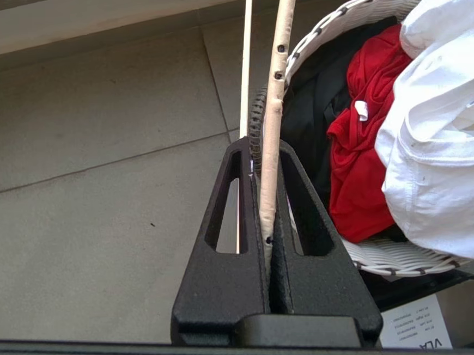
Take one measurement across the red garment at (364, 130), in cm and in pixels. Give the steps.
Physical size ≈ 29.2 cm
Opposite edges: (353, 241), (375, 36)
Apparent size = √((375 - 353)² + (241 - 36)²) = 206 px
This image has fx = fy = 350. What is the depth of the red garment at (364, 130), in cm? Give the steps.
Depth = focal length × physical size / apparent size = 350 × 29.2 / 206 = 49.6 cm
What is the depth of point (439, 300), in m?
0.542
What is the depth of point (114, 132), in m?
0.806
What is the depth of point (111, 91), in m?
0.815
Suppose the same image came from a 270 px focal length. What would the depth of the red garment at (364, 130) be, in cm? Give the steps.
Depth = focal length × physical size / apparent size = 270 × 29.2 / 206 = 38.3 cm
